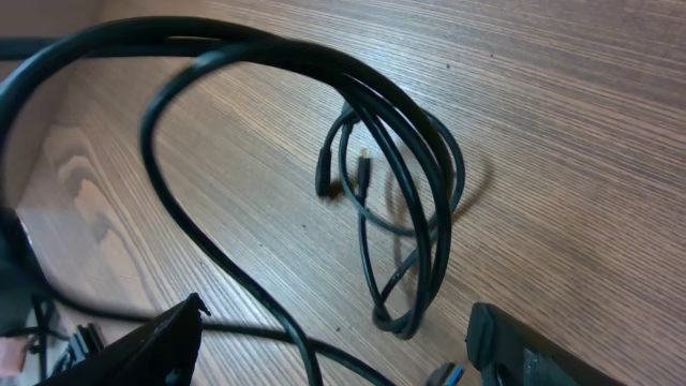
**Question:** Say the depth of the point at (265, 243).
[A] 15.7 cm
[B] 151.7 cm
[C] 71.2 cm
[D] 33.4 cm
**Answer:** [D] 33.4 cm

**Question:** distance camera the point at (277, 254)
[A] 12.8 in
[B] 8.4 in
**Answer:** [A] 12.8 in

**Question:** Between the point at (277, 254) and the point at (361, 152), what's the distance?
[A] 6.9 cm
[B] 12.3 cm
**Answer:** [B] 12.3 cm

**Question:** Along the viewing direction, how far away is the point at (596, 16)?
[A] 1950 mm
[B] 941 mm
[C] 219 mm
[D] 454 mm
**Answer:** [C] 219 mm

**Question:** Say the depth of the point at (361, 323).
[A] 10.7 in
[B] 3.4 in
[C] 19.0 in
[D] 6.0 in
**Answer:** [A] 10.7 in

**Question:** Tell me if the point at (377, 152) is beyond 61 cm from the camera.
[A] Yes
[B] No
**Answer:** [B] No

